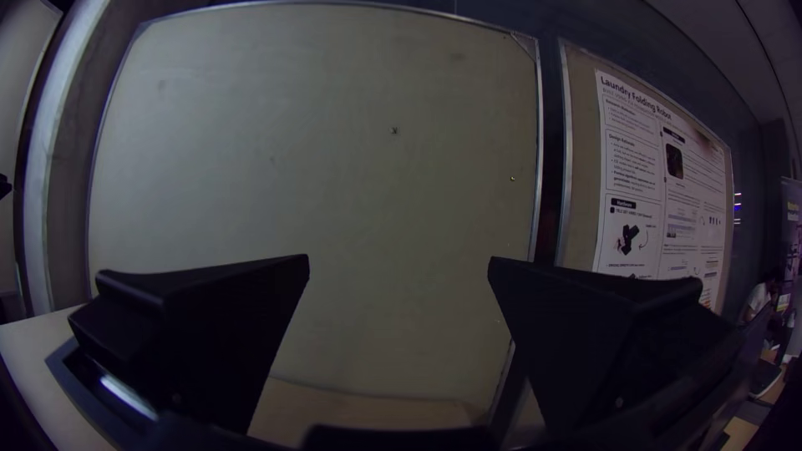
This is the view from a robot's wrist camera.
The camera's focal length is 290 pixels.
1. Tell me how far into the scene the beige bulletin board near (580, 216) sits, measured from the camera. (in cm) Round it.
65cm
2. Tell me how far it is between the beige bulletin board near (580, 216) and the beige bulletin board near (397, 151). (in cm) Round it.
51cm
